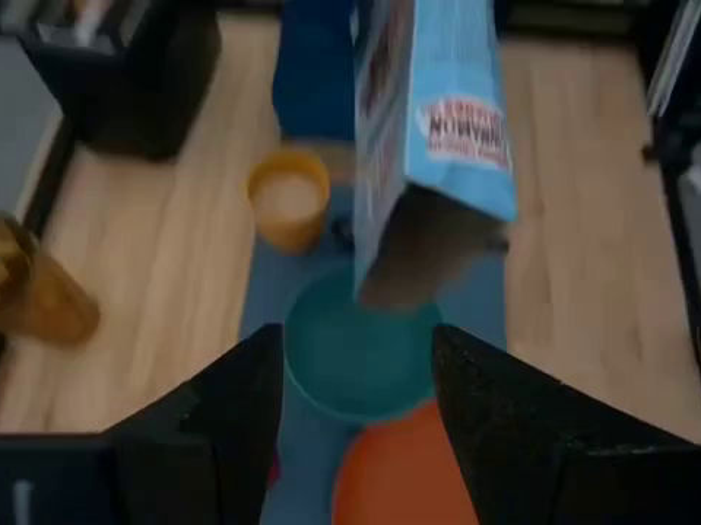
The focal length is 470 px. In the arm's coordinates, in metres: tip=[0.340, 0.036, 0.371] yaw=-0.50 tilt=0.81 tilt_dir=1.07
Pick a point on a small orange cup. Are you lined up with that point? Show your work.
Small orange cup: at (288, 197)
Where the gripper would land if lowered vertically: (336, 463)
Offset right in the image ≈ -0.045 m
Offset up in the image ≈ 0.235 m
Image right, in the arm's axes = (cos(yaw), sin(yaw)) = (cos(-0.50), sin(-0.50)) = (0.878, -0.479)
Image up, in the arm's axes = (-sin(yaw), cos(yaw)) = (0.479, 0.878)
Move = offset right * image right + offset up * image up = -0.045 * (0.878, -0.479) + 0.235 * (0.479, 0.878) = (0.073, 0.228) m
New position = tip + move = (0.340, 0.036) + (0.073, 0.228) = (0.413, 0.264) m
Distance to move = sqrt(0.073^2 + 0.228^2) = 0.239 m
Lined up (within 0.02 m)? 0.239 >= 0.02, so no
